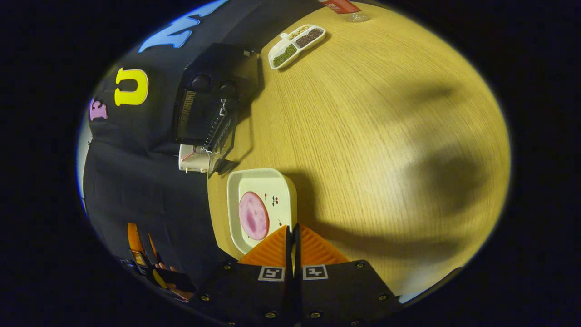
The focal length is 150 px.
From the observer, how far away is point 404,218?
0.091 m

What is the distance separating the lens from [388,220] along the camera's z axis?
0.336ft

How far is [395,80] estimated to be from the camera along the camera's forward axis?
0.306 feet

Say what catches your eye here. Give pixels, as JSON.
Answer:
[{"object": "oven", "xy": [213, 91]}, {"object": "white square plate", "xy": [254, 180]}]

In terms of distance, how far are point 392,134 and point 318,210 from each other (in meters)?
0.123

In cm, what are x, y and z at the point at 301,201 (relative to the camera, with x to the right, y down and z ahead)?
(1.3, 5.0, 18.2)

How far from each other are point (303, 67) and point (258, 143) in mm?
182

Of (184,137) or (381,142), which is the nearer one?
(381,142)

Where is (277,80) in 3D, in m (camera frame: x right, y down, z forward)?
(-0.030, -0.203, 0.249)

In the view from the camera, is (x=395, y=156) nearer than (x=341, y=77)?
Yes

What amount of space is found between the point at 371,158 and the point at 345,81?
0.362ft

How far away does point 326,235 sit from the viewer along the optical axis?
0.491 feet

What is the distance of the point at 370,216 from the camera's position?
0.117 meters

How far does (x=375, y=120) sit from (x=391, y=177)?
0.064m

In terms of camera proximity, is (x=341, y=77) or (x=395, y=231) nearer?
(x=395, y=231)

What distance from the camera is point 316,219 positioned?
0.533ft

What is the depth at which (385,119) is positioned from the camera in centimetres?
11.0

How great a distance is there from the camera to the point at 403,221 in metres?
0.091
